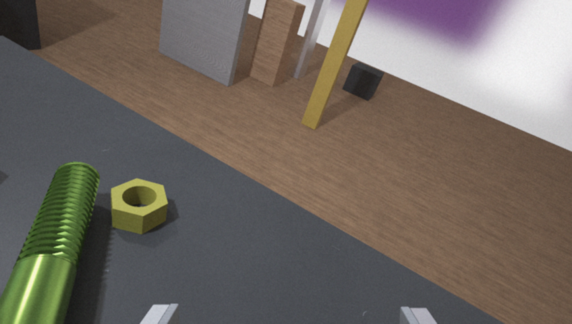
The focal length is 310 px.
### For the TCP to reach the nut, what translation is needed in the TCP frame? Reply in plain English.
To touch the nut, the robot must shift its gripper 7.5 centimetres to the left, 1.0 centimetres up and 6.4 centimetres forward.

### For the TCP to reach the bolt, what translation is needed in the TCP frame? Reply in plain English.
To touch the bolt, the robot must shift its gripper 8.8 centimetres to the left, 1.0 centimetres up and 2.6 centimetres forward.

### For the TCP to reach the surface at (54,186), what translation is needed in the TCP frame? Reply in plain English.
To touch the surface at (54,186), the robot must shift its gripper 10.6 centimetres to the left, 2.7 centimetres up and 5.3 centimetres forward.

### What's the distance from my viewpoint to the surface at (69,310)? Reply in plain English.
From where the picture was taken, the surface at (69,310) is about 12.0 centimetres away.

